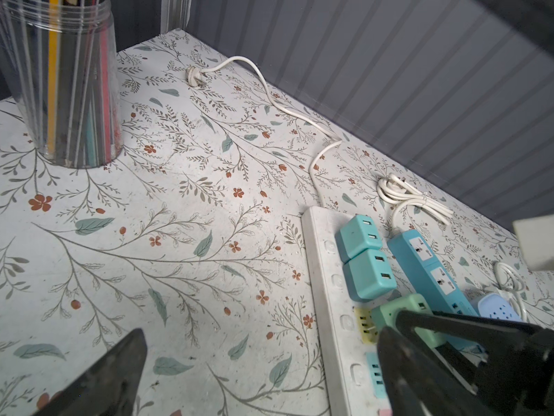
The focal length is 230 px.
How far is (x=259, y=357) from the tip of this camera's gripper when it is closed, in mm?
155

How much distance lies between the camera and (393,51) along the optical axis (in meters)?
0.493

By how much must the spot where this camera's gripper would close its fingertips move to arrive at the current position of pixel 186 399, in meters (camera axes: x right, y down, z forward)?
(-0.066, 0.093, 0.089)

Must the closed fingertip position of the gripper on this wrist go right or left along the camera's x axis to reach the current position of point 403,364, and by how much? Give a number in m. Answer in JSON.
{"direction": "right", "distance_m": 0.048}

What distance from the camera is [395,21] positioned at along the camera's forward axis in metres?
0.462

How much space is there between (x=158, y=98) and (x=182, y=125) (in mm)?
64

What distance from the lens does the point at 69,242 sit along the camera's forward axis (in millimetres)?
204

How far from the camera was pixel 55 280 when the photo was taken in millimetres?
185

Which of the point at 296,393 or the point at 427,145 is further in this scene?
the point at 427,145

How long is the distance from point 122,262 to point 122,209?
0.189 feet

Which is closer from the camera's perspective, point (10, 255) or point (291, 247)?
point (10, 255)

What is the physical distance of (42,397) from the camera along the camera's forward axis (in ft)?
0.490

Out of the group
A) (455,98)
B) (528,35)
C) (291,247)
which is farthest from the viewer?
(455,98)

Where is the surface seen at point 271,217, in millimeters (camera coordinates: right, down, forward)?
(-9, 13, 326)

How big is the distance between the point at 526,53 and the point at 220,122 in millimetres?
561

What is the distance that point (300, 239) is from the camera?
32.7cm

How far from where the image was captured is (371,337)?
0.836ft

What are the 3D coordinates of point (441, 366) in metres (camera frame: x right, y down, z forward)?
(0.132, 0.119, 0.197)

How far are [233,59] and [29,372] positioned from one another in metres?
0.523

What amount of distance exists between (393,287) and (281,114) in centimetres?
37.0

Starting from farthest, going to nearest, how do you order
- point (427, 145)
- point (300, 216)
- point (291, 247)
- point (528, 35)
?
1. point (427, 145)
2. point (528, 35)
3. point (300, 216)
4. point (291, 247)

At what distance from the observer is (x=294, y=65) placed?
55.3cm

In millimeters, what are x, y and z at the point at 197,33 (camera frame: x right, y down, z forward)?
(-195, -398, 556)

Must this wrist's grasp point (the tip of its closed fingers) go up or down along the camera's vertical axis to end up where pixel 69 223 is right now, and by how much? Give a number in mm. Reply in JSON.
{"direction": "up", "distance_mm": 37}

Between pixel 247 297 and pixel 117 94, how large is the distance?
9.76 inches

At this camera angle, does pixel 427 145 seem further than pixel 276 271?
Yes

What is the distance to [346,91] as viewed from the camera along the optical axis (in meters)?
0.563
